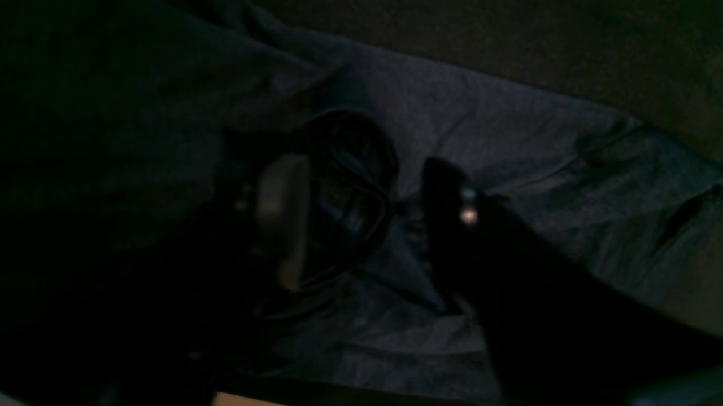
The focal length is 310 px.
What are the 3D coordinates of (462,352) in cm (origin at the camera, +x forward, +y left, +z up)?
(18.0, -5.8, -8.7)

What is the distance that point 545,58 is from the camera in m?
0.145

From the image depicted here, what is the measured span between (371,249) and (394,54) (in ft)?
0.297

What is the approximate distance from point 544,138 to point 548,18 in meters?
0.054

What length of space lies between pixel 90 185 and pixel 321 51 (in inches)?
4.97

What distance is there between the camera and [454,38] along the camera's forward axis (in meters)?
0.139

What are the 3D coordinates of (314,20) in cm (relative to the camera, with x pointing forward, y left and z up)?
(13.2, 2.0, 7.8)

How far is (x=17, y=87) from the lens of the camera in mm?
130

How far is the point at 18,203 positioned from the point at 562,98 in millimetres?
268

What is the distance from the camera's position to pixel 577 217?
158mm

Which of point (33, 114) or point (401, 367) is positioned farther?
point (401, 367)

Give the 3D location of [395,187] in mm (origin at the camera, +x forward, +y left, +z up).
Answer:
(150, -16, 8)

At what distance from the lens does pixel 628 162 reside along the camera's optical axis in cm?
15.6

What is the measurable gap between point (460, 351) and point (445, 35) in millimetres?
166

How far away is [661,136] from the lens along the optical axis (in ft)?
0.519

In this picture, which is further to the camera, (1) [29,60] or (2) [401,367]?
(2) [401,367]

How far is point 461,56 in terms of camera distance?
14.1cm

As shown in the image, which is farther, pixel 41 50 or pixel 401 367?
pixel 401 367

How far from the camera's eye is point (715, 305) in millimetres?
202

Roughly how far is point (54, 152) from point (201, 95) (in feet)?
0.243

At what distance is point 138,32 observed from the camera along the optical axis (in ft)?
0.419
